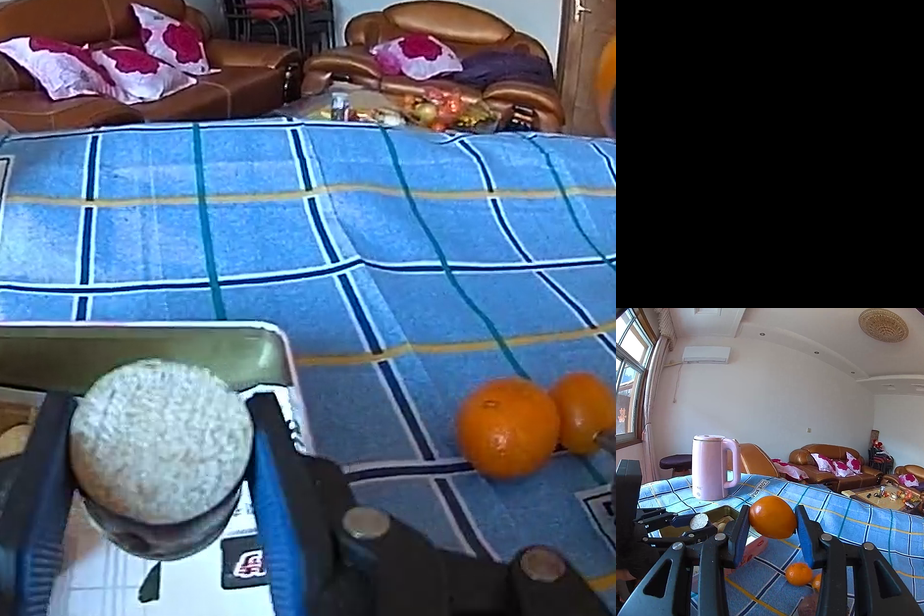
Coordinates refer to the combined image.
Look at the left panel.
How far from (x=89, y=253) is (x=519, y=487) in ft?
0.923

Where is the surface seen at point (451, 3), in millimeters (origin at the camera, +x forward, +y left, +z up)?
(3566, -1057, 1958)

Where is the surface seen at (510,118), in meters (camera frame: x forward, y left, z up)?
(2.994, -1.130, 0.969)

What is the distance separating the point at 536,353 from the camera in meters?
0.332

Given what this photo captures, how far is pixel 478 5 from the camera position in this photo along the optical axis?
3725 mm

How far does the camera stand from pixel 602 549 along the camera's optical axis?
0.702ft

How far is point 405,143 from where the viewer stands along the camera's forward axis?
18.81 inches

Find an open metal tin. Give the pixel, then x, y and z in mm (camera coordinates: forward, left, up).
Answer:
(114, 348), at (246, 82, -18)

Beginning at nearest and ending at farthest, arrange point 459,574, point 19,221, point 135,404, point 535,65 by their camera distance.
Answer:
point 459,574, point 135,404, point 19,221, point 535,65

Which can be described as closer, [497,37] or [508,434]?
[508,434]

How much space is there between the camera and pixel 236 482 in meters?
0.102

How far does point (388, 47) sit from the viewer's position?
3312mm

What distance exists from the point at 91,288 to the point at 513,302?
0.871 feet

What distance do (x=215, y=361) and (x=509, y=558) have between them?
0.149 metres

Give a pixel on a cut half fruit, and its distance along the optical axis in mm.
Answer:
(160,451), 102 mm

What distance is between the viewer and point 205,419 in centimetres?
10.7

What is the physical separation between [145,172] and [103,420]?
1.112ft

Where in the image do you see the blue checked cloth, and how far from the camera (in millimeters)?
(177, 226), 388 millimeters

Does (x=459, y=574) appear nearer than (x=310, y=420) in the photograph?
Yes

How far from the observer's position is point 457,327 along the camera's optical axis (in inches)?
13.42
